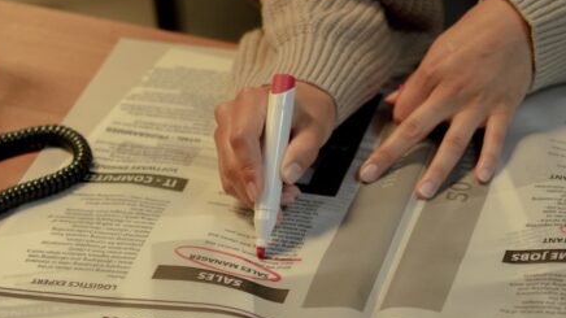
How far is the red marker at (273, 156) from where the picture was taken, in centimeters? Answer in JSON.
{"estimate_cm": 113.4}
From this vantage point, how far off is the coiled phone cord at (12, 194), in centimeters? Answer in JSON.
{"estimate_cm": 113.7}
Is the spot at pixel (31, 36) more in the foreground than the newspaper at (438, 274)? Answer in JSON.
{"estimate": false}
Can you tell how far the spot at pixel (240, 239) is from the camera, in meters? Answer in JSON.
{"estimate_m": 1.123}
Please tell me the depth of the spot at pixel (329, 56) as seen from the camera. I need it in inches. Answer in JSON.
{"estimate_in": 47.8}
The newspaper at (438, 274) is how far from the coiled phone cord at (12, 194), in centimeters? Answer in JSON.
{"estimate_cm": 27.4}
